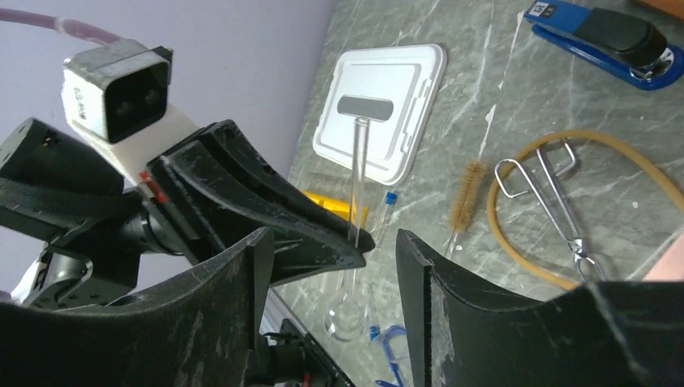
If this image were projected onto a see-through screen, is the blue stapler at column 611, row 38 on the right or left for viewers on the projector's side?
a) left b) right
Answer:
b) right
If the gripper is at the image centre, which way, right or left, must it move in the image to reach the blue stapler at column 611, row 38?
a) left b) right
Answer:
b) right
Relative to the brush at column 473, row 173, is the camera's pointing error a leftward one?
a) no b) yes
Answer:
b) yes
